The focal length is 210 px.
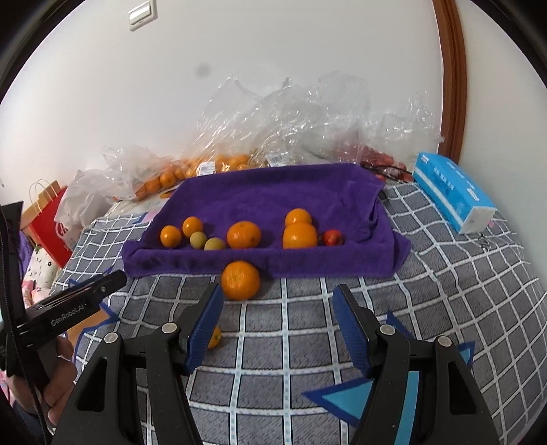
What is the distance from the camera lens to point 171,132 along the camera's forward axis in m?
0.47

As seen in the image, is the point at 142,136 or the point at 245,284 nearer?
the point at 245,284

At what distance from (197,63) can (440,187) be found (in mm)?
569

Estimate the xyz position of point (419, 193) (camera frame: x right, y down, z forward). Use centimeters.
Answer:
(23.9, -6.7, 29.2)

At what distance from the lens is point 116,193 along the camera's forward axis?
351 millimetres

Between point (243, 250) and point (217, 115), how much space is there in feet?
1.09

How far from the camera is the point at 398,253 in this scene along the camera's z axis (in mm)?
219

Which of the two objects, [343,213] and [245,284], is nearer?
[245,284]

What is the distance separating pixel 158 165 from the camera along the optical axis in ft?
1.35

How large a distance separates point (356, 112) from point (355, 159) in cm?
9.6

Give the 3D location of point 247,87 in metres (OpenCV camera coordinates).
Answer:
(-0.071, -0.341, 0.404)

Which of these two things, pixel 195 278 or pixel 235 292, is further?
pixel 195 278

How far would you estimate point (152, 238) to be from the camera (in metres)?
0.27

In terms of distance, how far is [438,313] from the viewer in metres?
0.15

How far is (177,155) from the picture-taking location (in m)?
0.51

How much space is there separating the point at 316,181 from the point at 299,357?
11.36 inches

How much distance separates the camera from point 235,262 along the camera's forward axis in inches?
8.44

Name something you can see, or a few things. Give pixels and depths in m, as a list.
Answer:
- small red fruit (332,237): 0.236 m
- grey checked blanket (444,274): 0.186 m
- blue tissue box (451,192): 0.230 m
- purple towel (274,192): 0.361 m
